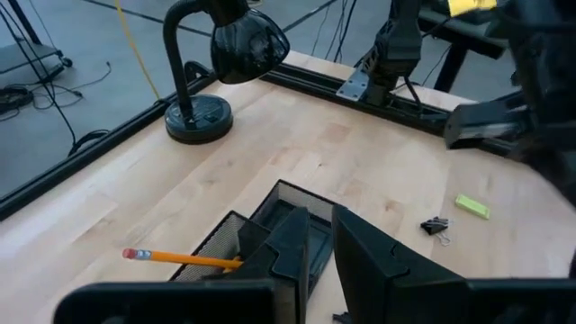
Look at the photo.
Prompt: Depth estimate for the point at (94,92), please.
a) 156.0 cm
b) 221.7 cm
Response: b)

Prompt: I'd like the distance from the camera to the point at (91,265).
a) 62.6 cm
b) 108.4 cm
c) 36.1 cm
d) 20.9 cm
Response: c)

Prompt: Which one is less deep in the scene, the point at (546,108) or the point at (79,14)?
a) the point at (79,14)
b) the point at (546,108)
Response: b)

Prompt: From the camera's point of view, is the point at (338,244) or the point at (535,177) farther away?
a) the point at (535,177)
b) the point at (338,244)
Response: a)

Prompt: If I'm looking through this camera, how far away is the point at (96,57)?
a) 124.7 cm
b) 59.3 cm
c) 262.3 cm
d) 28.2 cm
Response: c)

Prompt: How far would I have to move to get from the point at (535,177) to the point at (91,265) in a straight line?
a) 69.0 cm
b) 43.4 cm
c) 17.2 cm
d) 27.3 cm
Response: a)

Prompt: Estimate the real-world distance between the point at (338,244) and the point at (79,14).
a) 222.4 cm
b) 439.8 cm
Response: b)

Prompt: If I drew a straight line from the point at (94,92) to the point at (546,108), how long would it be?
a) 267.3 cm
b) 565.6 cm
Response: a)

